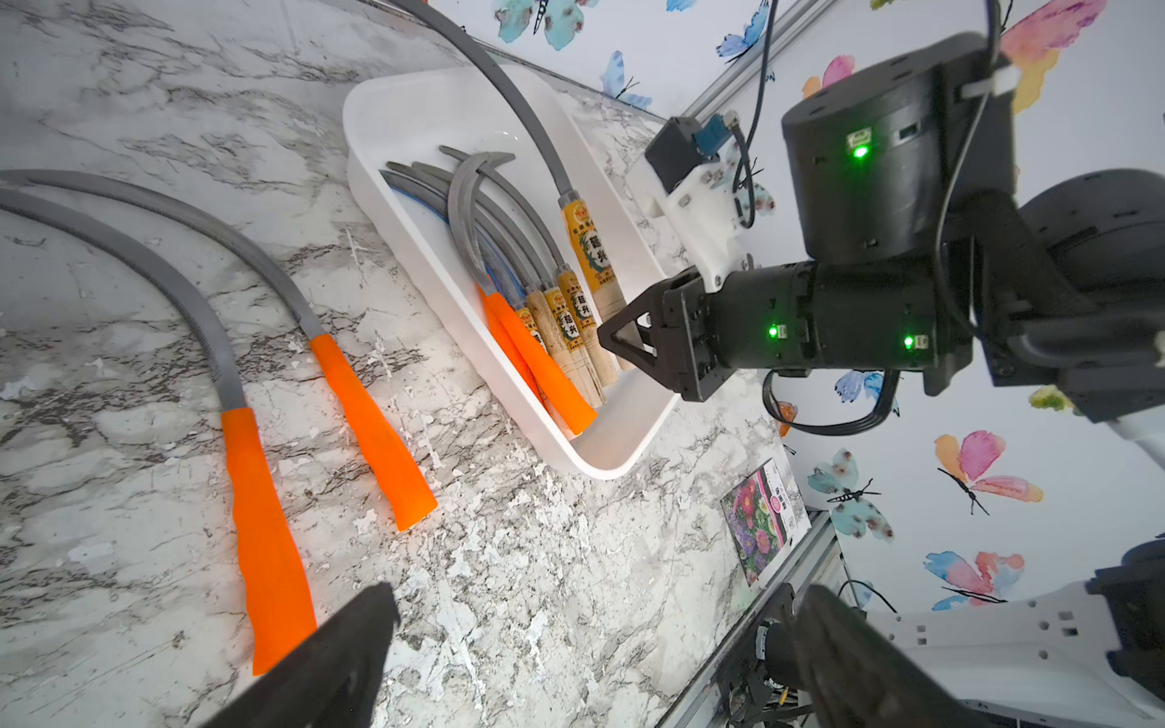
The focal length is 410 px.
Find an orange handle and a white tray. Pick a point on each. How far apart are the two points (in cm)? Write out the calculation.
Orange handle: pixel (386, 453), depth ~ 29.6 cm
White tray: pixel (410, 112), depth ~ 35.9 cm
Offset across the image ~ 26.9 cm
Depth offset = 35.9 - 29.6 = 6.3 cm
Straight-line distance = sqrt(offset across the image**2 + depth offset**2) = sqrt(26.9**2 + 6.3**2) = 27.6 cm
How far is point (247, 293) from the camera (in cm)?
28.2
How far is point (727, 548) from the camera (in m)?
0.55
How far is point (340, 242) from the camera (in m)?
0.33
